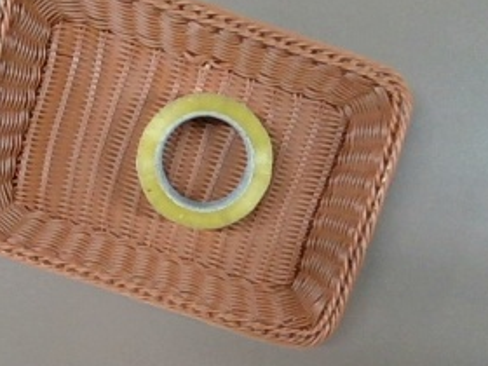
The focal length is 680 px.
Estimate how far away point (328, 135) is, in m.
0.604
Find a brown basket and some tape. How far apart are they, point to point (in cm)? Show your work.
Brown basket: at (94, 47), depth ≈ 59.5 cm
Tape: at (175, 206), depth ≈ 56.6 cm
Gap in the image plane ≈ 15.9 cm
Depth gap = 59.5 - 56.6 = 2.9 cm
Straight-line distance = sqrt(gap in the image plane^2 + depth gap^2) = sqrt(15.9^2 + 2.9^2) = 16.2 cm
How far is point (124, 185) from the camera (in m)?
0.616
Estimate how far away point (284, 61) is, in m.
0.563
